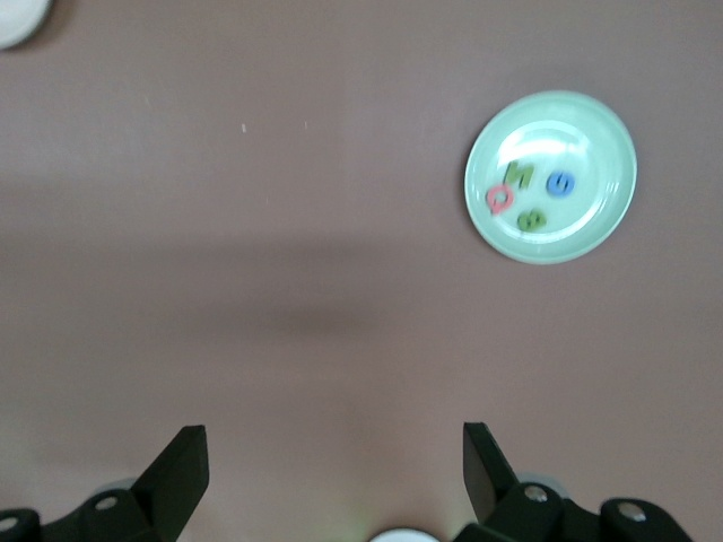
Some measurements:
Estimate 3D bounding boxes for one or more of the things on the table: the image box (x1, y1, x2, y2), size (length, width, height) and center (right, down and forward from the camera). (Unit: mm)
1. light green plate: [465, 91, 637, 264], [198, 193, 20], [227, -111, 531] mm

